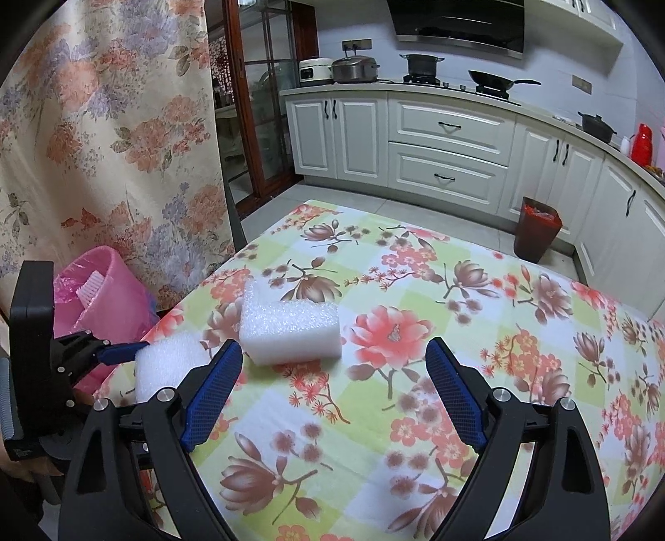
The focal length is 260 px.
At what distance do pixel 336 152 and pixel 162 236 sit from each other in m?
1.449

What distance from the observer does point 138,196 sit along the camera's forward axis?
38.0cm

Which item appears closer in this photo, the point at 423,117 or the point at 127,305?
the point at 127,305

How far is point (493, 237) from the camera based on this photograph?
1.335m

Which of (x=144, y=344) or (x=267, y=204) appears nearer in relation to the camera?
(x=144, y=344)

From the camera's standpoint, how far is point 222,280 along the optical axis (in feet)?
1.053

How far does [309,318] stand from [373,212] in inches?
58.26

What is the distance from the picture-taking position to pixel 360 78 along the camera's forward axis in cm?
131.3

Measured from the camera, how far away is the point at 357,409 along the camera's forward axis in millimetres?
191

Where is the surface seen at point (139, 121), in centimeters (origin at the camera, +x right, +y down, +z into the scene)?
(-38.1, -30.1, 32.5)

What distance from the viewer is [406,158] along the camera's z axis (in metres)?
1.407

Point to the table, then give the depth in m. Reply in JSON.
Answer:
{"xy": [456, 333], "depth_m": 0.234}

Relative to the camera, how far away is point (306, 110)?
1.502 meters

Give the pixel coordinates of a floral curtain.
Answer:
(104, 146)

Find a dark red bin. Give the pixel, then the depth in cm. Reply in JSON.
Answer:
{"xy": [537, 236], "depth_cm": 104.2}

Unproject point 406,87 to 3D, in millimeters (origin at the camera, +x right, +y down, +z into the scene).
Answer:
(402, -1035, 1099)

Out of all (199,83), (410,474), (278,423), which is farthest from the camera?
(199,83)

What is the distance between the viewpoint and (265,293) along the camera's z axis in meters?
0.298

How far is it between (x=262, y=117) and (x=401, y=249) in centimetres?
190.4

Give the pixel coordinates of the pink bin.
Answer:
(104, 291)

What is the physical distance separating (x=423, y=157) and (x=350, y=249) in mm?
1306
